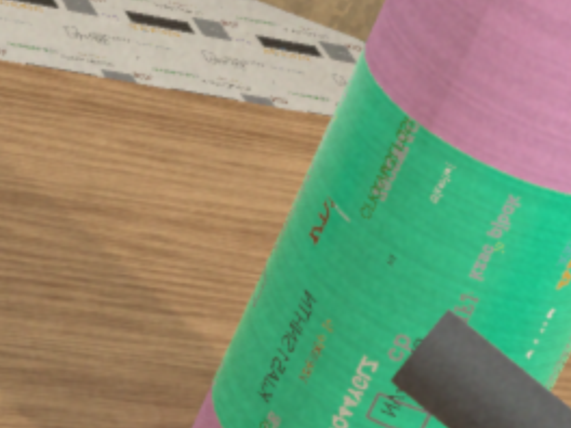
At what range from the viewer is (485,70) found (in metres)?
0.591

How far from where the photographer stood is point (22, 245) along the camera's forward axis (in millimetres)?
792

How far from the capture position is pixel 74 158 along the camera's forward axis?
0.859 m

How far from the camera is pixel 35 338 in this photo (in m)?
0.745
